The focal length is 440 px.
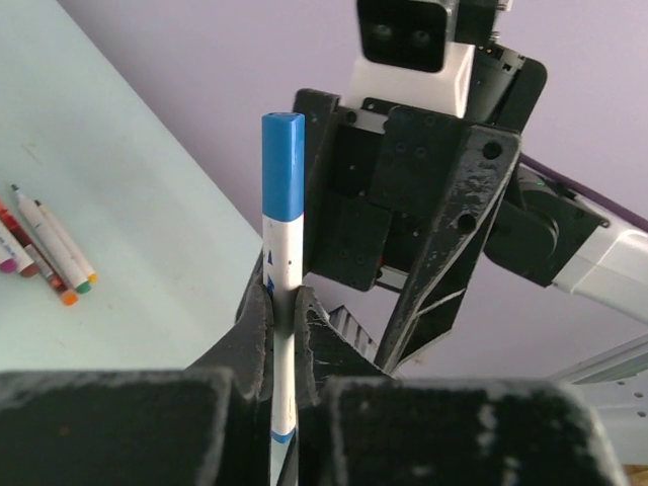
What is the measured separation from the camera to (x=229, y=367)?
0.263ft

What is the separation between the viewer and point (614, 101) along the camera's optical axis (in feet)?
1.85

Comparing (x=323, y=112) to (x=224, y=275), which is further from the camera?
(x=224, y=275)

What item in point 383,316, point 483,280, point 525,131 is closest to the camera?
point 525,131

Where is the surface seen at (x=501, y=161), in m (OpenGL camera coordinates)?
(0.074, 0.034, -0.186)

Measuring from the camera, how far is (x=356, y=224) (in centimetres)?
23.0

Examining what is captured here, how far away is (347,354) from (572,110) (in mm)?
610

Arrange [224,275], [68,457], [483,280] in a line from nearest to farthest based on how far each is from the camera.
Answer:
[68,457], [224,275], [483,280]

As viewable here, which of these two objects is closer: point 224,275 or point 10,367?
point 10,367

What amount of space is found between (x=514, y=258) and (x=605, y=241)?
59 millimetres

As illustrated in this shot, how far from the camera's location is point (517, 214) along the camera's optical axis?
0.875 ft

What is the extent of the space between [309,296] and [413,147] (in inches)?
4.37

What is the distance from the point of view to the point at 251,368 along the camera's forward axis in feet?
0.26

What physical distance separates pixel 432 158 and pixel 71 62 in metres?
0.52

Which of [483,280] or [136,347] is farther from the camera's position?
[483,280]

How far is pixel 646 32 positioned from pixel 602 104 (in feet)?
0.28

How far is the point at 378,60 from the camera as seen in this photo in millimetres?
217

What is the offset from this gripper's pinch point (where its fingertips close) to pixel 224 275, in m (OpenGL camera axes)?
(-0.111, -0.023, -0.383)

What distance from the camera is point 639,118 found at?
0.57 meters

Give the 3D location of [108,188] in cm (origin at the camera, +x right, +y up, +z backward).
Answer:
(-23.1, 5.8, -45.1)

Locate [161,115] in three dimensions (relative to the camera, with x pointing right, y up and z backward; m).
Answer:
(-0.253, 0.197, -0.658)

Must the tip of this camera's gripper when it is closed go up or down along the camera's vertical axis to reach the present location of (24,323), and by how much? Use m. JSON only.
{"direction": "down", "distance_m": 0.041}

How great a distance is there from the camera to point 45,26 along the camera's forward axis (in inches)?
20.51

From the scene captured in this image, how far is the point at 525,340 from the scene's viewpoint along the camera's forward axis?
71.0cm

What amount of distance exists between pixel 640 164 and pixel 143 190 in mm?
627

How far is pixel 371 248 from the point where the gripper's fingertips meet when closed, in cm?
9.3

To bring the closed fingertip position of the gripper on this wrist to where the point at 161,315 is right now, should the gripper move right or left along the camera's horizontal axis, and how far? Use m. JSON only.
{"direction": "left", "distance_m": 0.146}
